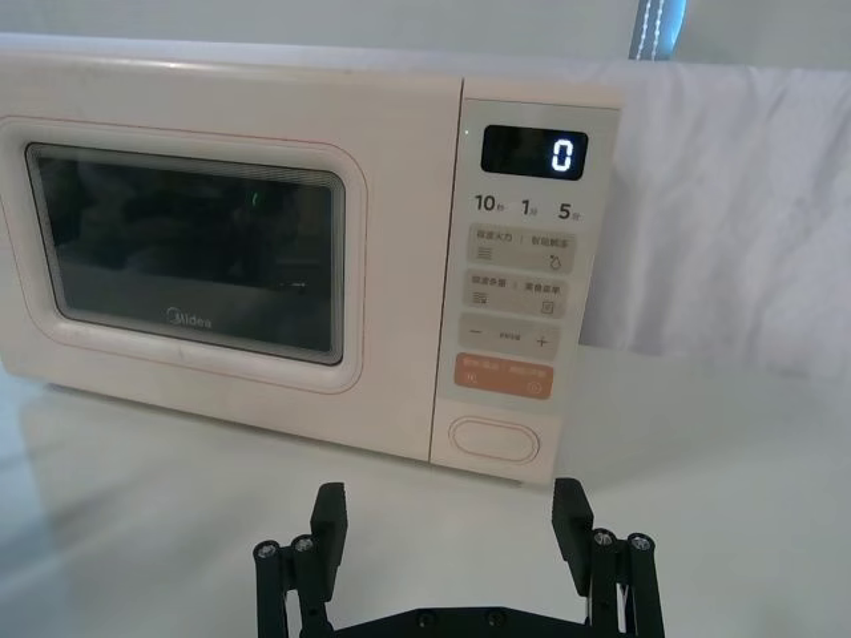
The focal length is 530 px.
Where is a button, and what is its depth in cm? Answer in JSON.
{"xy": [491, 437], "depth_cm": 33.5}
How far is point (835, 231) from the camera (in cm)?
56.5
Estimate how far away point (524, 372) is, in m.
0.313
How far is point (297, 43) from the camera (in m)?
0.746
